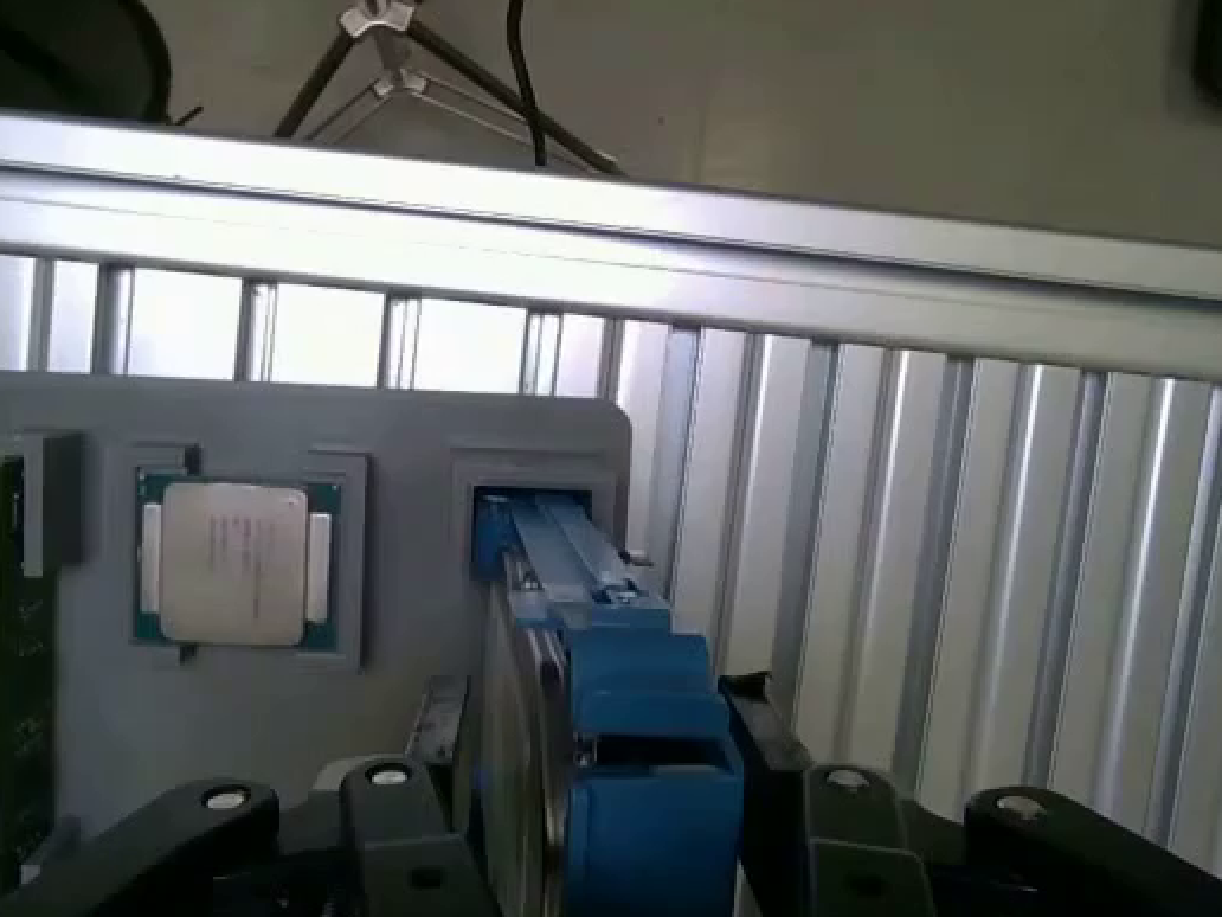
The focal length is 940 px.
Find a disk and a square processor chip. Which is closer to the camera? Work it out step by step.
Disk: pixel (600, 650), depth ≈ 13.0 cm
Square processor chip: pixel (235, 560), depth ≈ 24.1 cm
Compare the depths: 13.0 < 24.1
Answer: disk
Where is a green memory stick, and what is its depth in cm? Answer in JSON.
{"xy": [22, 671], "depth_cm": 24.1}
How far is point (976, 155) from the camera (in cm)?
106.7
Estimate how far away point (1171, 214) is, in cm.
107.8
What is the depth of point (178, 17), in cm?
101.8
